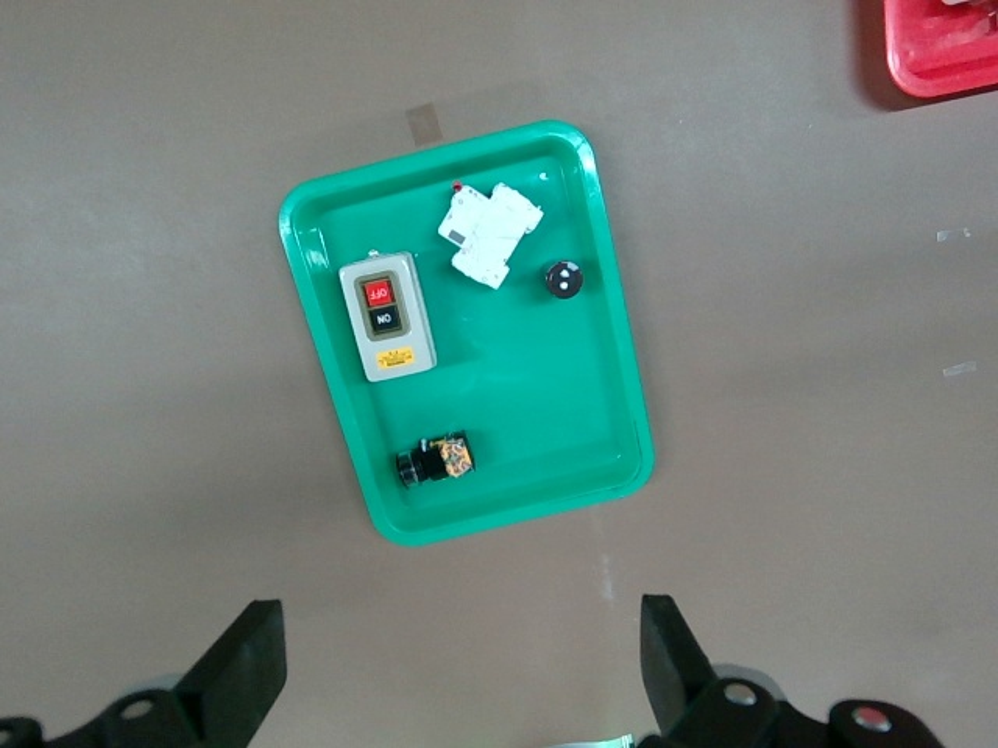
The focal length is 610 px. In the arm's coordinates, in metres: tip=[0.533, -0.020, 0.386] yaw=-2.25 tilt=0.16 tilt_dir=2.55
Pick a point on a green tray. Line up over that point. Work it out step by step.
Green tray: pixel (535, 374)
Where the gripper would land: (485, 344)
Error right in the picture ≈ 0.045 m
Error up in the picture ≈ -0.029 m
Picture right, in the arm's axes = (cos(yaw), sin(yaw)) = (cos(-2.25), sin(-2.25)) = (-0.628, -0.778)
Picture up, in the arm's axes = (-sin(yaw), cos(yaw)) = (0.778, -0.628)
Move = error right × picture right + error up × picture up = 0.045 × (-0.628, -0.778) + (-0.029) × (0.778, -0.628) = (-0.051, -0.017) m
Target = tip + move = (0.533, -0.020) + (-0.051, -0.017) = (0.482, -0.037) m
Length of the move = √((-0.051)² + (-0.017)²) = 0.054 m
Lined up to begin with (within 0.02 m)? 0.054 ≥ 0.02, so no
